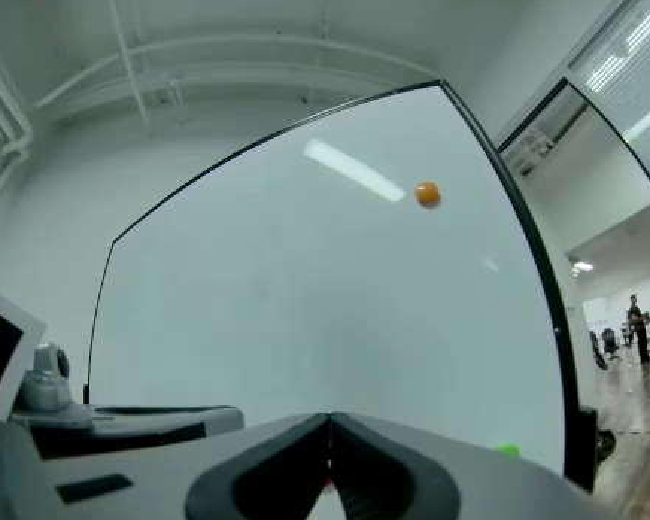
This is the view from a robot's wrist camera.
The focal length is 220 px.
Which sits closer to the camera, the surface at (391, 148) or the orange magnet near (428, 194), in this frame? the orange magnet near (428, 194)
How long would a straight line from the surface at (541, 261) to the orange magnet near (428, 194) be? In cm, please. around 15.5 cm
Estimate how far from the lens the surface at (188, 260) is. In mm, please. around 409 mm
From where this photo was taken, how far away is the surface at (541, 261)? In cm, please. around 18.8 cm
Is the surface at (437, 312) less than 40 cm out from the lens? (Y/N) Y
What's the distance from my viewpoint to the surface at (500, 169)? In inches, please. around 9.8 in
